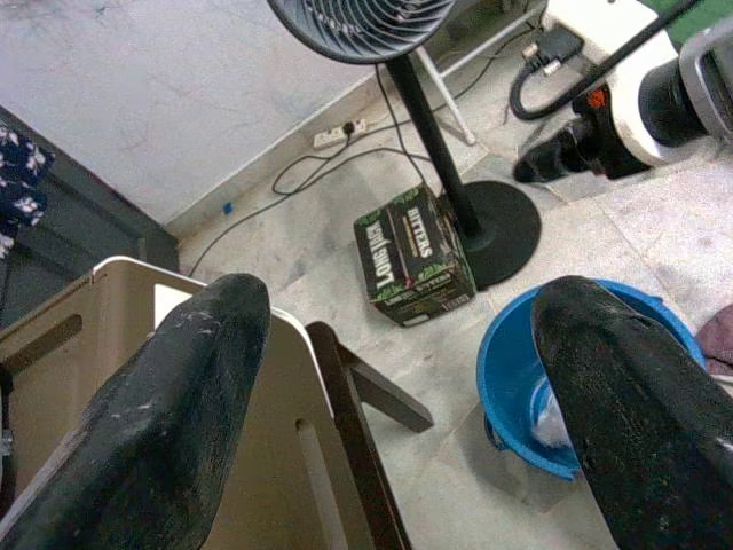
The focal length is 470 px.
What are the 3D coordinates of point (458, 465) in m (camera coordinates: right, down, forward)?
(0.161, 0.343, 0.838)

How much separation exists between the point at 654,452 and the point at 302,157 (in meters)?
1.432

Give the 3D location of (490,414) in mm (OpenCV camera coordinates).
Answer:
(163, 186, 625)

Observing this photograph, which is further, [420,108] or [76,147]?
[76,147]

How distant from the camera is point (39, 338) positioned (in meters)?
0.340

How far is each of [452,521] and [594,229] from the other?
2.021ft

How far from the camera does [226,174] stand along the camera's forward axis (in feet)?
4.626

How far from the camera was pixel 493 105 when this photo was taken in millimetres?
1211

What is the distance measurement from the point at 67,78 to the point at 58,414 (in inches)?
44.04

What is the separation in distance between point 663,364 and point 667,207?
3.273ft

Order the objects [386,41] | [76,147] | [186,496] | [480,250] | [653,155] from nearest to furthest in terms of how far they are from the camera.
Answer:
[186,496]
[653,155]
[386,41]
[480,250]
[76,147]

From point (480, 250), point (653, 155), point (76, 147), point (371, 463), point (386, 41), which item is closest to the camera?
point (653, 155)

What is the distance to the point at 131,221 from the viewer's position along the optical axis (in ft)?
4.276

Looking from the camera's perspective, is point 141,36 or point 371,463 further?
point 141,36

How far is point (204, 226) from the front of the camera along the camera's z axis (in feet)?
4.789

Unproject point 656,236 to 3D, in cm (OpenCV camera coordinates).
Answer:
(54.4, -7.2, 87.9)

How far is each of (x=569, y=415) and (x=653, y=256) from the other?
0.923 meters

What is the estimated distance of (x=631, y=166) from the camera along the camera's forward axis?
0.285 metres

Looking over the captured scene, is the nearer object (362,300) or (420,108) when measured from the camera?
(420,108)

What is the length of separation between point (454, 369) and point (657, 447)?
0.885m

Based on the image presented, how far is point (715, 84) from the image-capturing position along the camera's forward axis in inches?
8.57

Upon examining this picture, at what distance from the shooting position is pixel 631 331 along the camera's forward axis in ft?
0.240

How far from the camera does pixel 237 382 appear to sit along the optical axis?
0.269 feet
